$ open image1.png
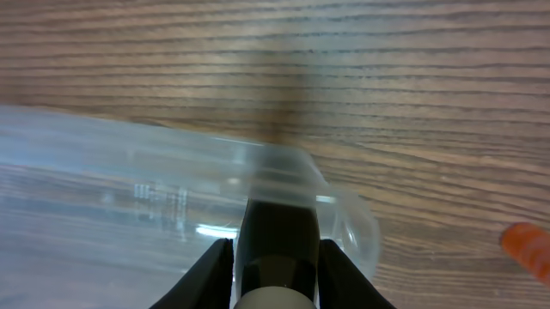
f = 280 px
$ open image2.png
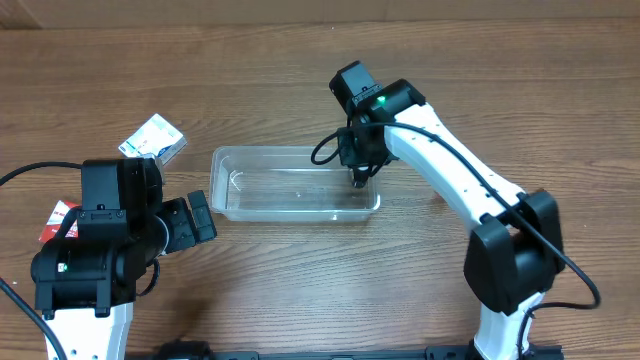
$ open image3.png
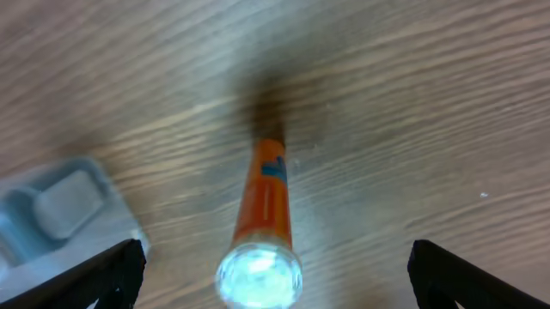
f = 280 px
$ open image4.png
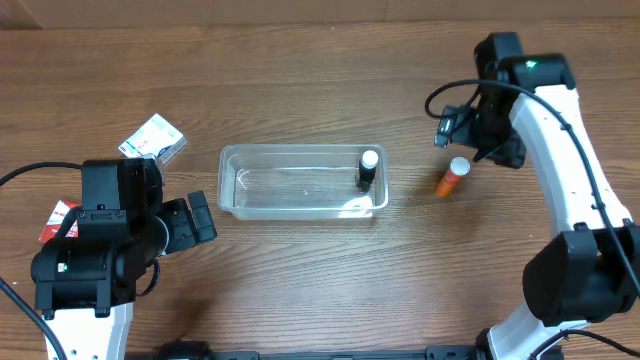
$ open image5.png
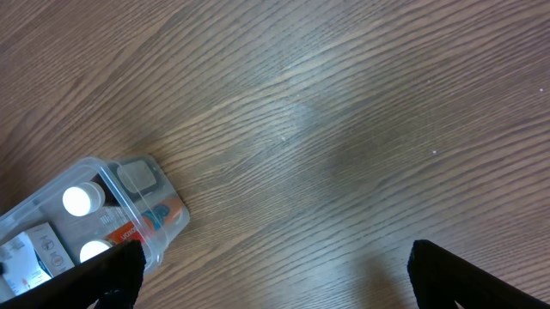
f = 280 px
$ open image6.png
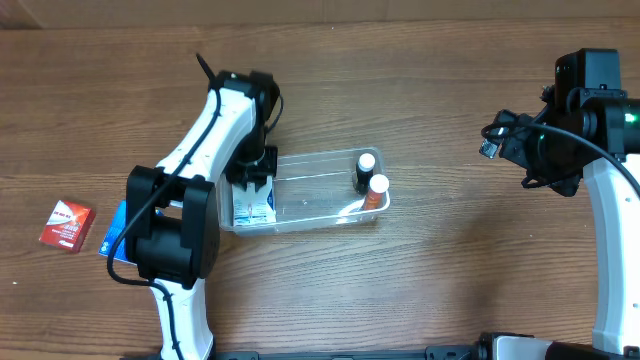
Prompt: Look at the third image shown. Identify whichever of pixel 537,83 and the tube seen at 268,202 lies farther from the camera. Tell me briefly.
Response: Pixel 537,83, it's more distant.

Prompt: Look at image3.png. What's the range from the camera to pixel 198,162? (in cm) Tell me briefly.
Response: Around 24.2cm.

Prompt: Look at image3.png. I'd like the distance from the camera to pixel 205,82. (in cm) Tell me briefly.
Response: 21.7cm, roughly.

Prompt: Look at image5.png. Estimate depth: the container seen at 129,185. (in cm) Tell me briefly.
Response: Its depth is about 30.0cm.

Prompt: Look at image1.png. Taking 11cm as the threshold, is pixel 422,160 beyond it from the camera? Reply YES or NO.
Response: YES.

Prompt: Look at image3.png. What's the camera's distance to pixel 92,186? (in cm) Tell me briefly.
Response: I'd estimate 23.6cm.

